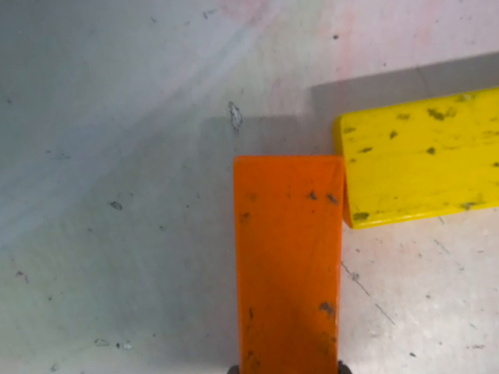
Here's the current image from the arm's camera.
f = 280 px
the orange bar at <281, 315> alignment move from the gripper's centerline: left: 0.2 cm; up: 3.0 cm
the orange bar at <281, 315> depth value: 7.6 cm
